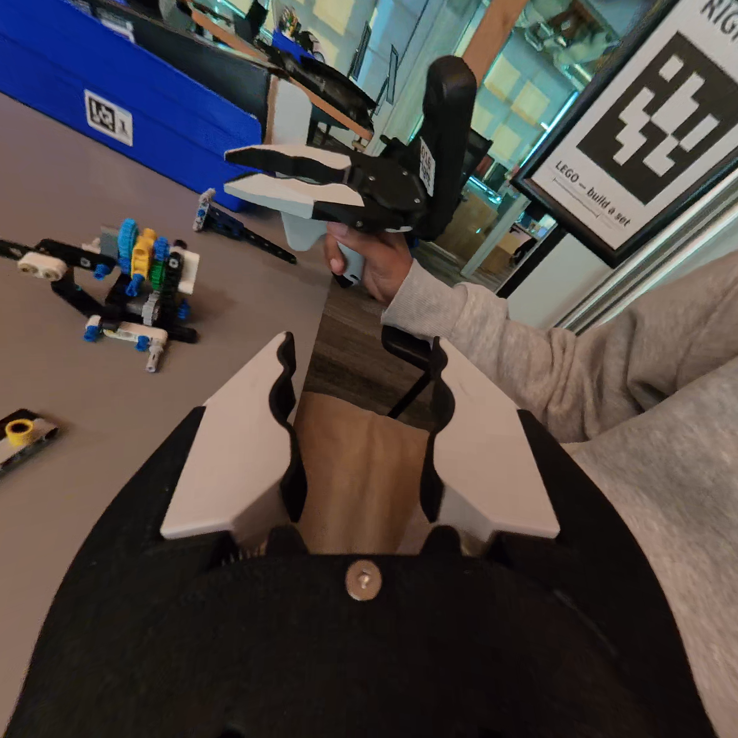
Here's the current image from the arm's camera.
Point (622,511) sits 18.1 cm from the camera.
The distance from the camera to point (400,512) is 22.6 cm.
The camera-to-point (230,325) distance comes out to 24.4 cm.
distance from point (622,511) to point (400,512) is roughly 13.4 cm
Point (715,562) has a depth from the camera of 13.8 cm.
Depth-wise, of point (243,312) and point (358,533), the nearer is point (358,533).
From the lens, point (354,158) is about 27.3 cm away.
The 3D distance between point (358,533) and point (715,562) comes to 17.3 cm.
